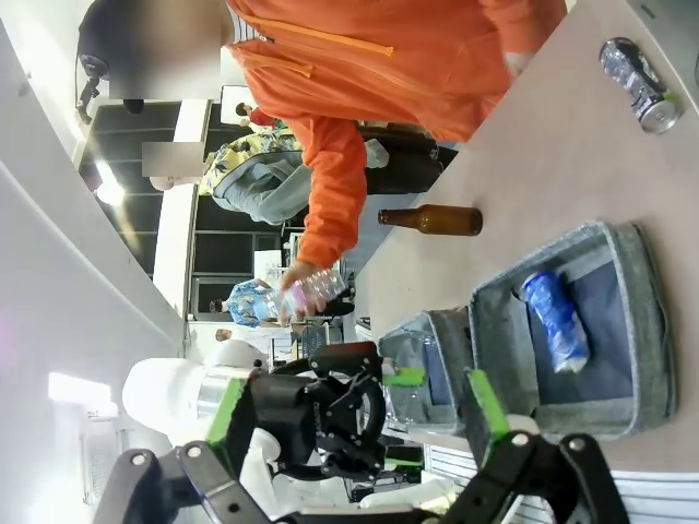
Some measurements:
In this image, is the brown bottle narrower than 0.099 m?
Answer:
yes
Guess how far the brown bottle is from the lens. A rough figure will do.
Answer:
about 0.67 m
